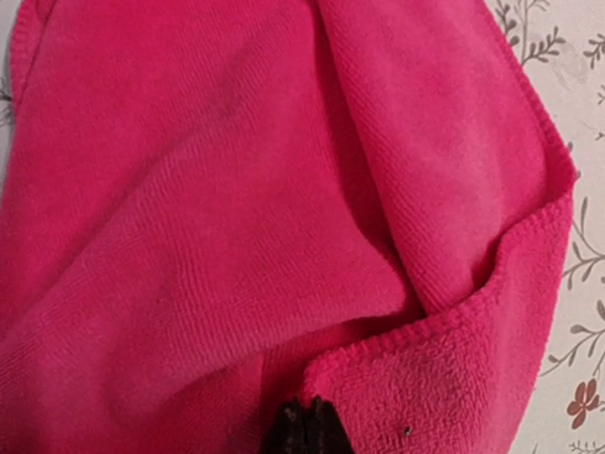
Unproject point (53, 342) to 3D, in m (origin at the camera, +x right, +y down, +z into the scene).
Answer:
(-0.058, 0.028, 0.085)

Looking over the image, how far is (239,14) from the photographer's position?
0.112 metres

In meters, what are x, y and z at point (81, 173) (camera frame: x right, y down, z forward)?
(-0.056, -0.013, 0.097)

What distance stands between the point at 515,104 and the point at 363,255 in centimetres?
7.6

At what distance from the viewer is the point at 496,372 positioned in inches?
3.99

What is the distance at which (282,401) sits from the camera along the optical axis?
0.330 ft

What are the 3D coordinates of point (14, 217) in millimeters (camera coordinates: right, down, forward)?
(-71, -2, 88)

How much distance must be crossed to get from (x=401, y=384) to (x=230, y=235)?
0.184 feet

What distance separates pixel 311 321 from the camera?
9.7 cm

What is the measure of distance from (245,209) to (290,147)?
2.1 cm

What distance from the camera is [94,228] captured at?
97 mm

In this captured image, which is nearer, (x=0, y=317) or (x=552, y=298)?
(x=0, y=317)

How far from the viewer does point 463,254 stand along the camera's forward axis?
10.6cm

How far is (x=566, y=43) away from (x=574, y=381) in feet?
0.439

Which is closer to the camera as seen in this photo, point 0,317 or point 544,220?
point 0,317

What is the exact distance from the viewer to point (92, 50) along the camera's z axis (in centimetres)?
9.6

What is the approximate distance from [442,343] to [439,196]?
0.123ft

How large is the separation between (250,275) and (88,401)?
0.052m

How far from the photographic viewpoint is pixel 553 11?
0.138m

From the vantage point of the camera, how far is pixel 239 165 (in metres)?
0.101

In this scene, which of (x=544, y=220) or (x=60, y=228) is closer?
(x=60, y=228)
